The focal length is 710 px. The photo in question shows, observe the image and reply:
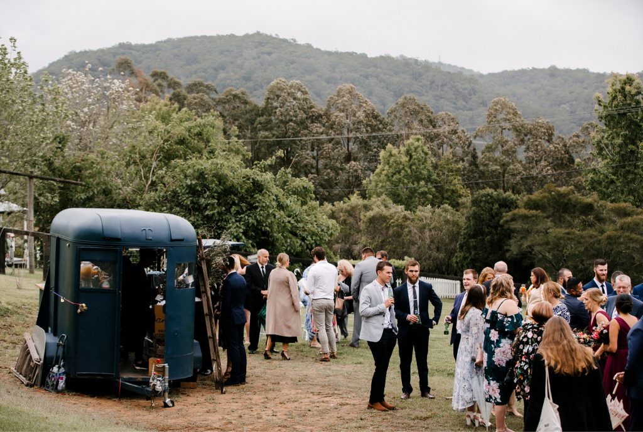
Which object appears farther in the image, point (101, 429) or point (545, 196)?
point (545, 196)

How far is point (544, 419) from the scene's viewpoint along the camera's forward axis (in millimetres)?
5445

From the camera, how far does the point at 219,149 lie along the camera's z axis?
31.9 m

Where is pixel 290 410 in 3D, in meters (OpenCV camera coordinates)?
(-0.41, 2.56, 9.34)

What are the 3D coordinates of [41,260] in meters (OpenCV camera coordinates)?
(-12.72, 2.04, 32.19)

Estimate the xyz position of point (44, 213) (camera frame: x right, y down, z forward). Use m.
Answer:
(-11.51, -0.09, 29.44)

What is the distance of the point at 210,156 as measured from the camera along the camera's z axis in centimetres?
2853

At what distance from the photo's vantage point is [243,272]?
13.4 m

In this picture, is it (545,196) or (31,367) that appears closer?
(31,367)

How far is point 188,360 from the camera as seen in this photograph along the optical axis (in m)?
10.0

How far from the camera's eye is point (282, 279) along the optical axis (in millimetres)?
12875

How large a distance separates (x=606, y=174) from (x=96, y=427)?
41.1 metres

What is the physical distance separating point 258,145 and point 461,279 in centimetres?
3252

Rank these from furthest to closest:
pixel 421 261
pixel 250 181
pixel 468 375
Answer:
pixel 421 261 → pixel 250 181 → pixel 468 375

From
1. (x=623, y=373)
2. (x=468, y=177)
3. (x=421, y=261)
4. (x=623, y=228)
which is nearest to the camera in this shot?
(x=623, y=373)

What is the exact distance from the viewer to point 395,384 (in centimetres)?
1111

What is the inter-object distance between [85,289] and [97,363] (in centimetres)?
100

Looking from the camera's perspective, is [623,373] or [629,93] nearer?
[623,373]

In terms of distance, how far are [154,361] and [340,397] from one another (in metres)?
2.67

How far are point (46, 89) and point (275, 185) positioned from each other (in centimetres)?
883

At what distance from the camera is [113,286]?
31.0 feet

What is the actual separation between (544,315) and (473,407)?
2332 mm

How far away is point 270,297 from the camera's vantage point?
42.7 feet
